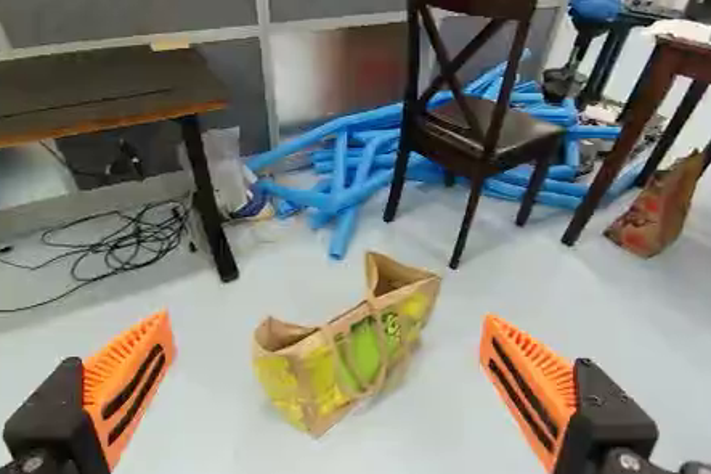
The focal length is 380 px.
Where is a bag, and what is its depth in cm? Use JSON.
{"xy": [315, 371], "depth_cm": 92.4}
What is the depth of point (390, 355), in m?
1.029
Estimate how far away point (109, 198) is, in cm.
164.6
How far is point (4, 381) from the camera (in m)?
1.080
